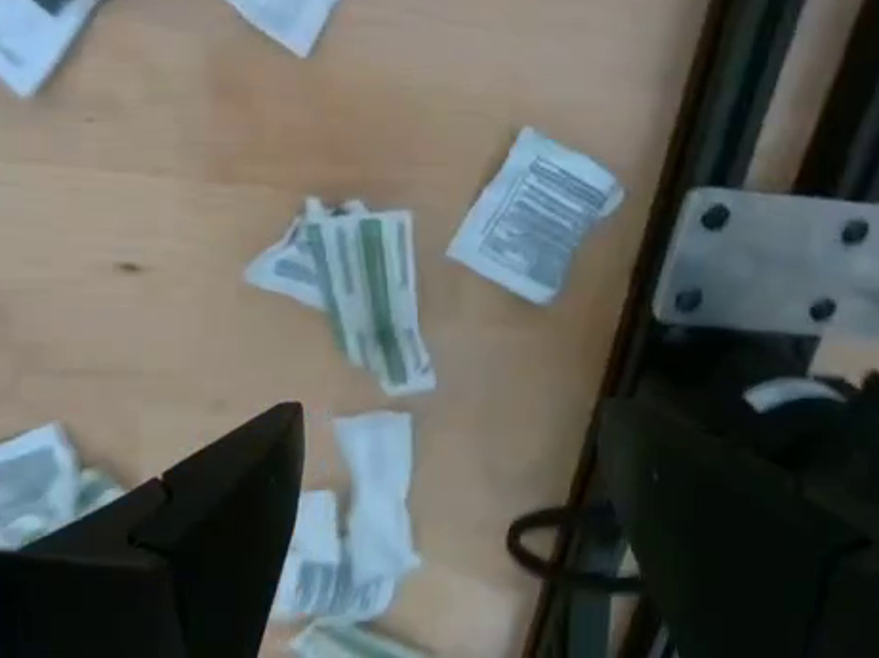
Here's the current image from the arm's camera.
On the image's horizontal axis, does the white printed paper packet at 550,197 fall left or right of the small white packet at 376,431? right
Is the white printed paper packet at 550,197 small enough across to fit between gripper fingers set to 1.8 centimeters? Answer yes or no. No
Take the white printed paper packet at 550,197 as the reference point: in the frame, is the small white packet at 376,431 up or down from it? down
